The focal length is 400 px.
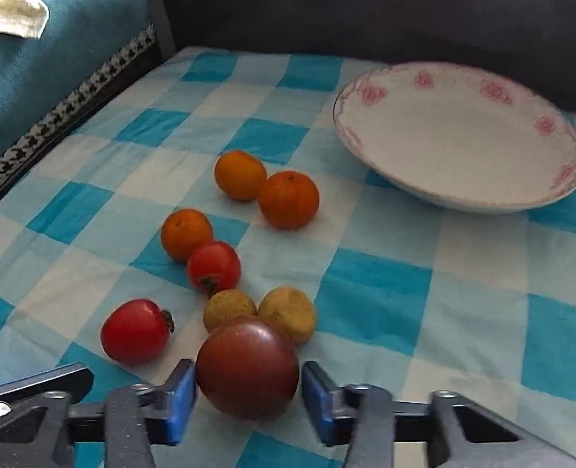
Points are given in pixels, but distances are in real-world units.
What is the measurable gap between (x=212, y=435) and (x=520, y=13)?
371 mm

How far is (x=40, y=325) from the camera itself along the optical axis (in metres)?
0.190

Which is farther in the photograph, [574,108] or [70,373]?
[574,108]

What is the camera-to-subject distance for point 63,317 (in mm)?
194

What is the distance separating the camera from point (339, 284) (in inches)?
7.83

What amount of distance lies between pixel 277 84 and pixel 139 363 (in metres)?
0.278

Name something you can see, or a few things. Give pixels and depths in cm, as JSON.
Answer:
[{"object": "large dark red-brown fruit", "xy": [247, 366], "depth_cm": 12.6}]

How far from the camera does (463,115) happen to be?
280 mm

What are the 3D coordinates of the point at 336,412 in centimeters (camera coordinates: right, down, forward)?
(1.3, 4.5, 9.4)

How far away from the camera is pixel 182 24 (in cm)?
40.7

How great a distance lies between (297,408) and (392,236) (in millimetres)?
110

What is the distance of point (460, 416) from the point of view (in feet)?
0.250

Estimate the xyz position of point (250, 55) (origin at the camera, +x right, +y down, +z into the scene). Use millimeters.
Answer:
(-36, -190, 389)

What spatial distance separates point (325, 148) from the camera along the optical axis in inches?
11.04

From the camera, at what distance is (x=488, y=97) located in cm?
28.3

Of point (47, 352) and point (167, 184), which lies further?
point (167, 184)

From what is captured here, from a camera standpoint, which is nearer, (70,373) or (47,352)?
(70,373)

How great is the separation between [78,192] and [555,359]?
1.068ft
